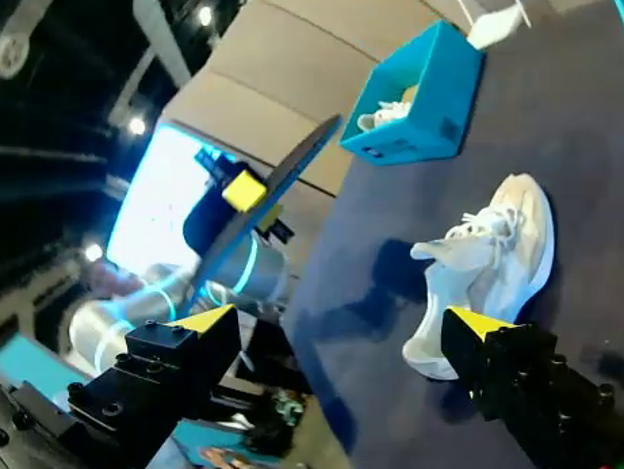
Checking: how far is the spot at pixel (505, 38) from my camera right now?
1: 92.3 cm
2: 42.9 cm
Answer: 2
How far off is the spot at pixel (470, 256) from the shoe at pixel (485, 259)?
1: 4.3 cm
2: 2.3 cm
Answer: 2
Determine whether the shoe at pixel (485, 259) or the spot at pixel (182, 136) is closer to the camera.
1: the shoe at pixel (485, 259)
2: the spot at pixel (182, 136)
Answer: 1
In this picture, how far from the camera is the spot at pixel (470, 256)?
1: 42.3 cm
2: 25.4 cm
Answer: 2
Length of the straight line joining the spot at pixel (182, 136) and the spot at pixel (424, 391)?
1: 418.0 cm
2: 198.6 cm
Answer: 2
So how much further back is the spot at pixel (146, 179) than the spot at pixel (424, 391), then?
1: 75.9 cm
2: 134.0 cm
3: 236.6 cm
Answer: 2
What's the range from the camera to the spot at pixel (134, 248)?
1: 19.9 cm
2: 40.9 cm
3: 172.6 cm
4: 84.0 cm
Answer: 3
